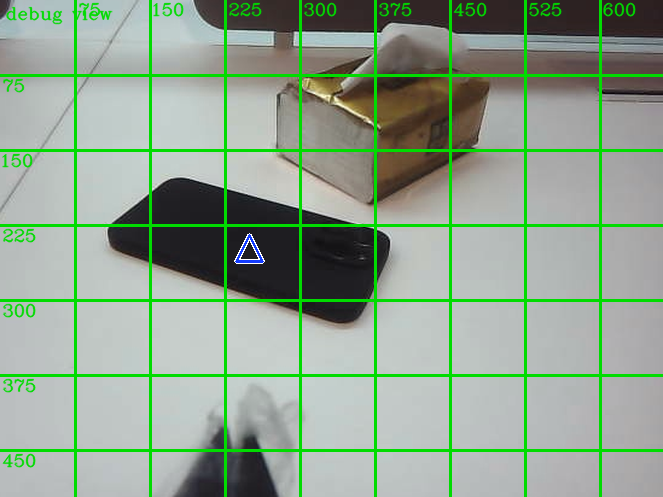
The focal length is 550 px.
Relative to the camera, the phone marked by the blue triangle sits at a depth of 32.1 cm.
